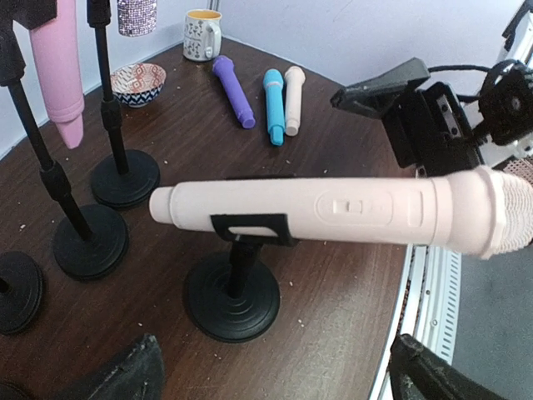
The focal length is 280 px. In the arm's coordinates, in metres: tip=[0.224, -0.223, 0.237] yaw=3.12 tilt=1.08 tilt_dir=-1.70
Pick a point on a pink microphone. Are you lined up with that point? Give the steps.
Pink microphone: pixel (54, 41)
Going straight down, the gripper lands at: (232, 377)
Error right in the image ≈ -0.149 m
Error up in the image ≈ 0.133 m
Image right, in the arm's axes = (cos(yaw), sin(yaw)) = (cos(3.12), sin(3.12)) = (-1.000, 0.022)
Image up, in the arm's axes = (-sin(yaw), cos(yaw)) = (-0.022, -1.000)
Move = error right × image right + error up × image up = -0.149 × (-1.000, 0.022) + 0.133 × (-0.022, -1.000) = (0.146, -0.136) m
Goal = tip + move = (0.224, -0.223) + (0.146, -0.136) = (0.370, -0.359) m
Distance to move = √(0.146² + (-0.136)²) = 0.200 m
Lined up (within 0.02 m)? 0.200 ≥ 0.02, so no
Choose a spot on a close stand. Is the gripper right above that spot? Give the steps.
Close stand: pixel (231, 291)
Going straight down, the gripper lands at: (232, 377)
Error right in the image ≈ -0.010 m
Error up in the image ≈ 0.094 m
Image right, in the arm's axes = (cos(yaw), sin(yaw)) = (cos(3.12), sin(3.12)) = (-1.000, 0.022)
Image up, in the arm's axes = (-sin(yaw), cos(yaw)) = (-0.022, -1.000)
Move = error right × image right + error up × image up = -0.010 × (-1.000, 0.022) + 0.094 × (-0.022, -1.000) = (0.008, -0.094) m
Goal = tip + move = (0.224, -0.223) + (0.008, -0.094) = (0.232, -0.317) m
Distance to move = √(0.008² + (-0.094)²) = 0.094 m
Lined up (within 0.02 m)? 0.094 ≥ 0.02, so no
